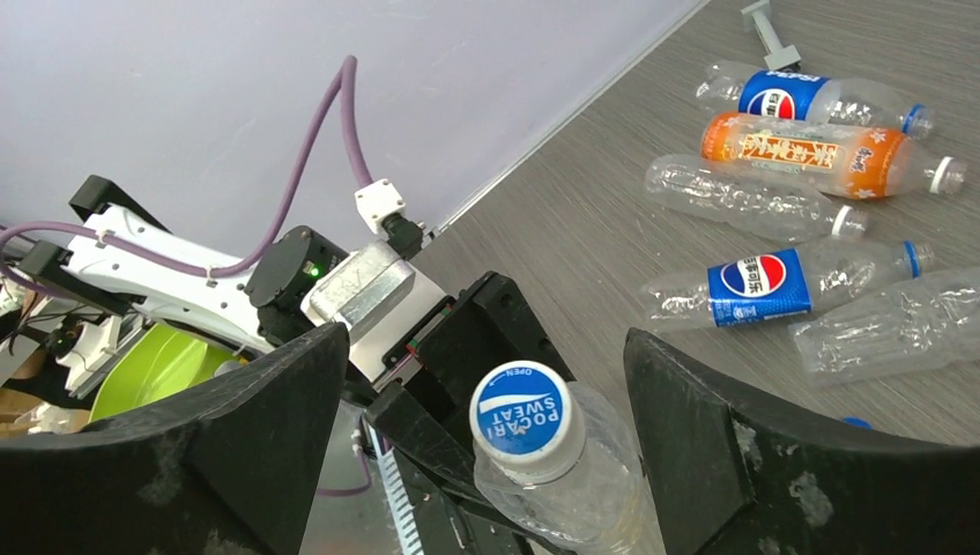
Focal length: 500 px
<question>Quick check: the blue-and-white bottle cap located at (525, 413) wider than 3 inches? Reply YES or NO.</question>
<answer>NO</answer>
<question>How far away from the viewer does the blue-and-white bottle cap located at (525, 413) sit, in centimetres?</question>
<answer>13.7 centimetres</answer>
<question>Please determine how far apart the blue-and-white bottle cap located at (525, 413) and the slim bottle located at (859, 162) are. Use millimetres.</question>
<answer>453 millimetres</answer>
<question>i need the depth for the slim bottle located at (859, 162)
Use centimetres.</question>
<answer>43.4 centimetres</answer>
